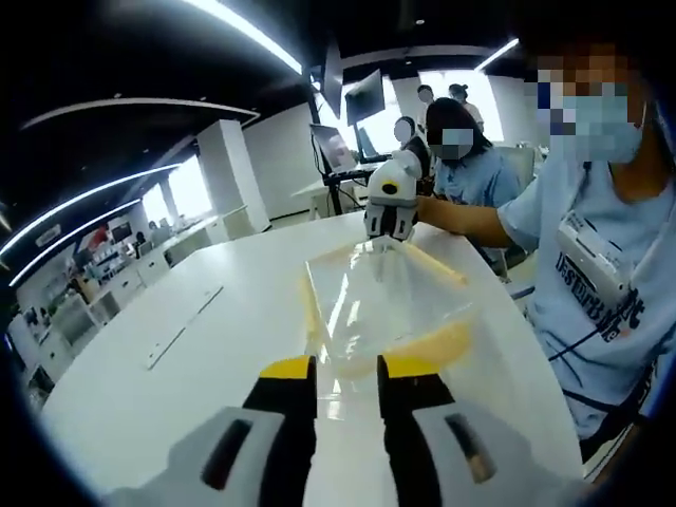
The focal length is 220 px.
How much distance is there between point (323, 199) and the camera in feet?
8.359

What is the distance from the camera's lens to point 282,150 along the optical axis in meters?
4.340

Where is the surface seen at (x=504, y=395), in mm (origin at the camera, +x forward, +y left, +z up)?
(123, -139, -124)

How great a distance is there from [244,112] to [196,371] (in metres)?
4.800

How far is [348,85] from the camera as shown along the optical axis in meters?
3.550

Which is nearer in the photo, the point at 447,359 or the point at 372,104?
the point at 447,359

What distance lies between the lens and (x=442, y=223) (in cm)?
42.9

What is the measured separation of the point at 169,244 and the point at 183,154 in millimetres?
3263

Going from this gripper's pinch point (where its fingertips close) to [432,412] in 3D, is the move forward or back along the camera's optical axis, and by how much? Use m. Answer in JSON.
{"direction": "back", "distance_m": 0.069}

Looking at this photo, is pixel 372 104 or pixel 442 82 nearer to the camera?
pixel 372 104

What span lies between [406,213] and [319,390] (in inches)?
11.03

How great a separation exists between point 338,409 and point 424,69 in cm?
540.1

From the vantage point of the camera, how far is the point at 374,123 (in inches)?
160.16

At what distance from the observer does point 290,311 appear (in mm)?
340

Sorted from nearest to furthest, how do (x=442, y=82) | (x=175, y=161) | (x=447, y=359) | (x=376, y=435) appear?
(x=376, y=435) → (x=447, y=359) → (x=442, y=82) → (x=175, y=161)

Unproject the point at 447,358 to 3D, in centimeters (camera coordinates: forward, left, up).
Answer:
(18.4, -10.2, -10.5)

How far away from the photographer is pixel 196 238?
2563 mm

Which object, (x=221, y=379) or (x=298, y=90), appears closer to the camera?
(x=221, y=379)

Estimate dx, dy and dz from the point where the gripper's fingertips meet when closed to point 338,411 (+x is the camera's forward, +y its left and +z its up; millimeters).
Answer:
(42, 2, -96)

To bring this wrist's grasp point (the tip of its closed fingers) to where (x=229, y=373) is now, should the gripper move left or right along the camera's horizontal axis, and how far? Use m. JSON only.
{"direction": "left", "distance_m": 0.146}

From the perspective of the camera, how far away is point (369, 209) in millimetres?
360

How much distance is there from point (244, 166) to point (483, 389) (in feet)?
15.801

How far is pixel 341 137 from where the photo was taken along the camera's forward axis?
1062mm

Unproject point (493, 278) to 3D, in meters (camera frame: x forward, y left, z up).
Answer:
(0.271, -0.220, -0.038)

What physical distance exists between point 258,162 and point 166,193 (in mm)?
2872

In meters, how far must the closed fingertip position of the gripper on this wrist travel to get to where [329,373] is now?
0.119

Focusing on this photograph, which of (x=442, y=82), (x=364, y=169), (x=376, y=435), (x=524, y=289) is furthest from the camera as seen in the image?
(x=442, y=82)
